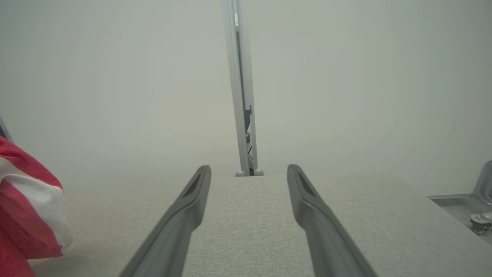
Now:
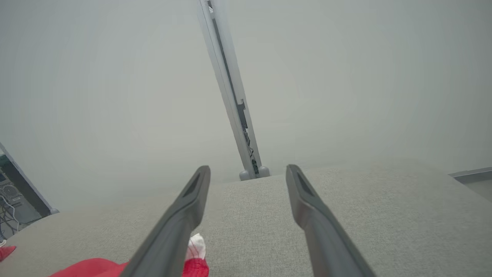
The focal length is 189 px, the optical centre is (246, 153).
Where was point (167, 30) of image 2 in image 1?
[193, 33]
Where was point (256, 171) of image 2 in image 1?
[252, 173]
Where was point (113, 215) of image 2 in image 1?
[123, 193]
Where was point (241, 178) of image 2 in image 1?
[237, 178]
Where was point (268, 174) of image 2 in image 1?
[262, 177]
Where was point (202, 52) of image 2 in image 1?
[222, 58]
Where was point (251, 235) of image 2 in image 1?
[262, 216]
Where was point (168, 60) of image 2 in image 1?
[189, 59]
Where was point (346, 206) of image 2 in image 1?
[339, 201]
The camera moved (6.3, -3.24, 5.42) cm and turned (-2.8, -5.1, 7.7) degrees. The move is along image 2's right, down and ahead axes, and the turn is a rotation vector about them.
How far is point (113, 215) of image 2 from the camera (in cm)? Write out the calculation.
In image 1: (123, 193)
Lens distortion: small
With the camera's turn undone = (123, 193) rotated by (2.8, 5.1, -7.7) degrees = (152, 196)
Parallax in x = 152 − 113 = 39 px
Pixels from centre = 152 − 246 = -94 px
Depth = (focal length × move right − pixels from centre × move ahead) ÷ parallax = (189 × 6.3 − (-94) × 5.42) ÷ 39 = (1190.7 − (-509.48)) ÷ 39 = 1700.18 ÷ 39 = 43.6 cm
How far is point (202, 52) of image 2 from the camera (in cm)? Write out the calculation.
In image 1: (222, 58)
Lens distortion: small
With the camera's turn undone = (222, 58) rotated by (2.8, 5.1, -7.7) degrees = (225, 50)
Parallax in x = 225 − 202 = 23 px
Pixels from centre = 225 − 246 = -21 px
Depth = (focal length × move right − pixels from centre × move ahead) ÷ parallax = (189 × 6.3 − (-21) × 5.42) ÷ 23 = (1190.7 − (-113.82)) ÷ 23 = 1304.52 ÷ 23 = 56.7 cm
